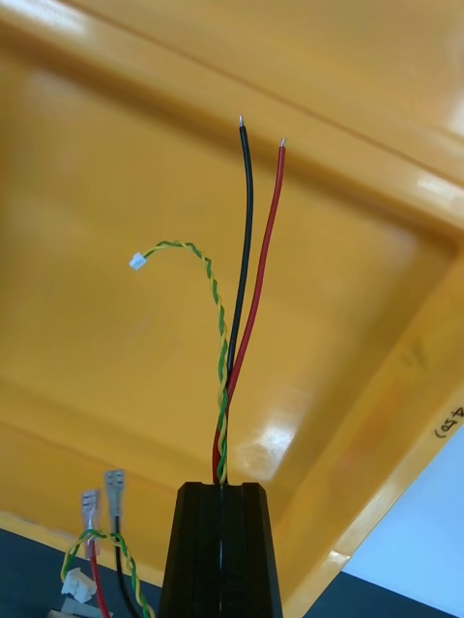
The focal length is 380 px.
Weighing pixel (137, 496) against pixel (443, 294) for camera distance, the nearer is pixel (443, 294).
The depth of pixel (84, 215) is 24.1 cm.
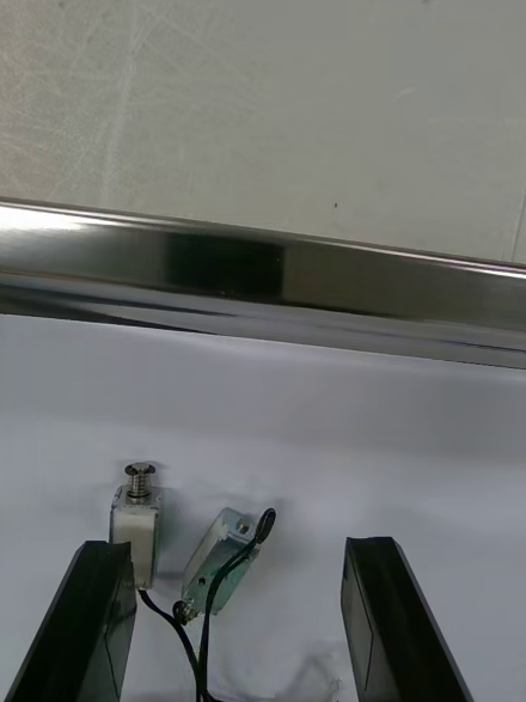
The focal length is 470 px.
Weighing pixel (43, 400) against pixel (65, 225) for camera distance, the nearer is pixel (65, 225).
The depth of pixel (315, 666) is 13.1 cm.
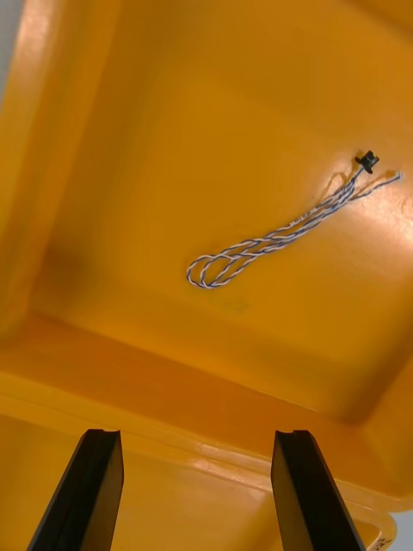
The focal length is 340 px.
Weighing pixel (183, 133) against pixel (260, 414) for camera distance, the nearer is pixel (183, 133).
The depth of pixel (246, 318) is 26.3 cm.
